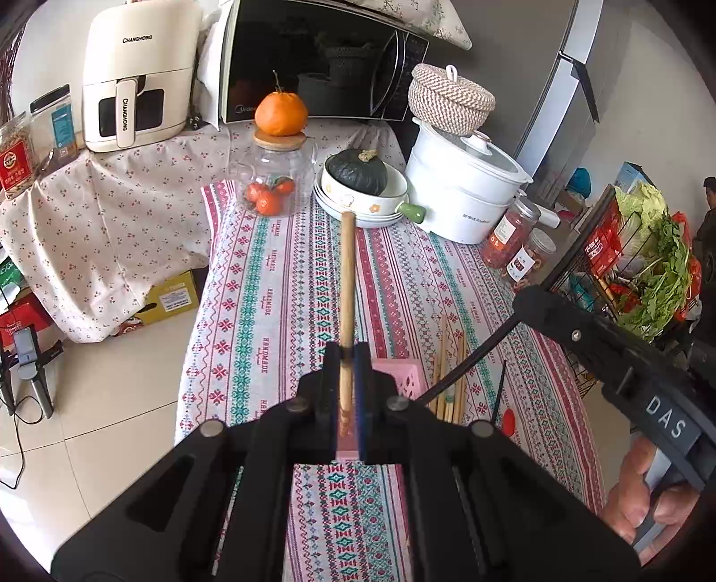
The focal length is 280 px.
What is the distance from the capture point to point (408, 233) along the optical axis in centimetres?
49.0

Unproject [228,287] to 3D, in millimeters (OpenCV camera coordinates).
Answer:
(-147, 7, 322)

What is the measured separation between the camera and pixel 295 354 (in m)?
0.295

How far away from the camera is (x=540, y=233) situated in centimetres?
40.2

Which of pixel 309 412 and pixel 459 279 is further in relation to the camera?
pixel 459 279

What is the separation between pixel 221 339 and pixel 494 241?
0.479m

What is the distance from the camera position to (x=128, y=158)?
0.342m

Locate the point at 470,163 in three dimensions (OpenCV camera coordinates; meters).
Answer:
(0.195, -0.185, 0.373)

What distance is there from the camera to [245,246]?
14.76 inches

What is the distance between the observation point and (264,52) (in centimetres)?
32.1

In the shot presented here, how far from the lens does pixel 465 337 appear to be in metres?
0.356

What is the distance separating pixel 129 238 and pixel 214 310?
35.2 centimetres

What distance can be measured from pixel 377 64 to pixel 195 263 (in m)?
0.605

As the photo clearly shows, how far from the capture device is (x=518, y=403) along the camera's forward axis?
0.302 meters

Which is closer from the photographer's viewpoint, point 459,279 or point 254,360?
point 254,360

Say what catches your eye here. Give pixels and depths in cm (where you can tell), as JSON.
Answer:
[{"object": "wooden chopstick", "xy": [347, 278]}, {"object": "wire vegetable rack", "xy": [627, 269]}, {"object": "dark squash", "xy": [358, 179], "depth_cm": 40.5}, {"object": "white pot", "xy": [466, 188], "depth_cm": 40.5}, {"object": "pink slotted basket", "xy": [403, 376], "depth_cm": 20.7}, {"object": "glass jar", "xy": [273, 184]}]

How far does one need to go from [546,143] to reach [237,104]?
2.229 ft

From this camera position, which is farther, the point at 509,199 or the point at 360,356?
the point at 509,199
